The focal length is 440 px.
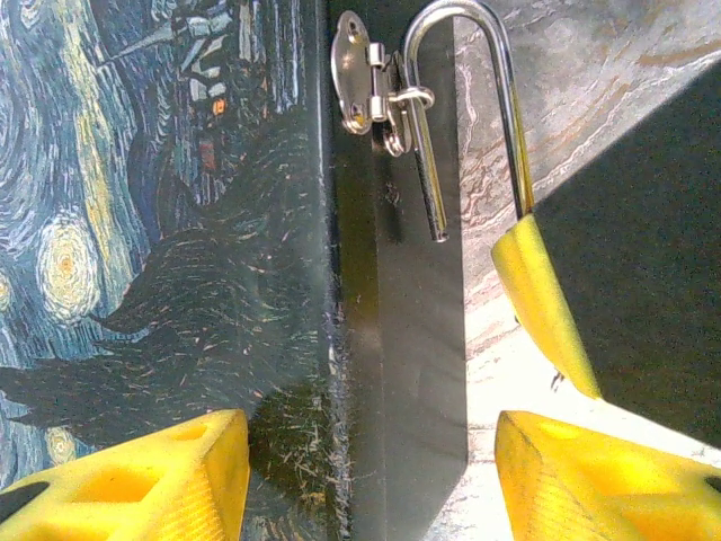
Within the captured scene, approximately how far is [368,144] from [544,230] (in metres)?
0.04

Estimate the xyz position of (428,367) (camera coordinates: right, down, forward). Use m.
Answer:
(0.019, 0.026, 0.120)

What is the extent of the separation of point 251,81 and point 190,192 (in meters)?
0.03

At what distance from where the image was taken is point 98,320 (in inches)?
4.60

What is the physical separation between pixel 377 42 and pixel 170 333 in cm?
7.9

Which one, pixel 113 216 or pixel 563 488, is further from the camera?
pixel 113 216

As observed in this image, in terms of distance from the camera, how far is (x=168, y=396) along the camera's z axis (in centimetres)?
10.4

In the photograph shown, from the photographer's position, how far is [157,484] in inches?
2.60

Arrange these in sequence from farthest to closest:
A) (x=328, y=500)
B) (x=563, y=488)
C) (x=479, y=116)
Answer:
(x=479, y=116) → (x=328, y=500) → (x=563, y=488)

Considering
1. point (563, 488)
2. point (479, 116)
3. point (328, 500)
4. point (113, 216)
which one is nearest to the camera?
point (563, 488)

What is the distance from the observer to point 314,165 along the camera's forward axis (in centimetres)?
8.0

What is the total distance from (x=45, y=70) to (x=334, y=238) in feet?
0.34

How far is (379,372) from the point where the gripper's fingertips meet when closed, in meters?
0.01

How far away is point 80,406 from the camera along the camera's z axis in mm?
122

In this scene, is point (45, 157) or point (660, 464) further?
point (45, 157)

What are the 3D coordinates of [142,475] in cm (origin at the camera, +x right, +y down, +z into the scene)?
(-3.5, 3.3, 7.1)

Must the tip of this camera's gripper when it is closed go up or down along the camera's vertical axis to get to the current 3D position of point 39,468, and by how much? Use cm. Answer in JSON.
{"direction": "down", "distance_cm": 2.5}

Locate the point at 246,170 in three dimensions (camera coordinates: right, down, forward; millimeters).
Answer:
(-23, -20, 89)

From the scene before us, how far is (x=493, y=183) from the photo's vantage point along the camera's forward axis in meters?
0.15

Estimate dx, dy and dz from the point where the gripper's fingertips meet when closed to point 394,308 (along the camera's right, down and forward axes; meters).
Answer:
(0.007, -0.026, 0.008)

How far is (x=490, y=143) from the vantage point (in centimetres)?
14.6

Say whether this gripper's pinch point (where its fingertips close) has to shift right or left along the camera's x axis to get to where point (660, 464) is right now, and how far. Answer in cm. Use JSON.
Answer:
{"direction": "right", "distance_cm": 4.4}

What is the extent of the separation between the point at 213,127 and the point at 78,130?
50 mm

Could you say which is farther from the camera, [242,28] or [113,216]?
[113,216]

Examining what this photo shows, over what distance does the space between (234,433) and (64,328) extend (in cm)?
7.4

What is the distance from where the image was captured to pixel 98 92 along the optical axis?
0.364ft

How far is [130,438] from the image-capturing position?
0.11 metres
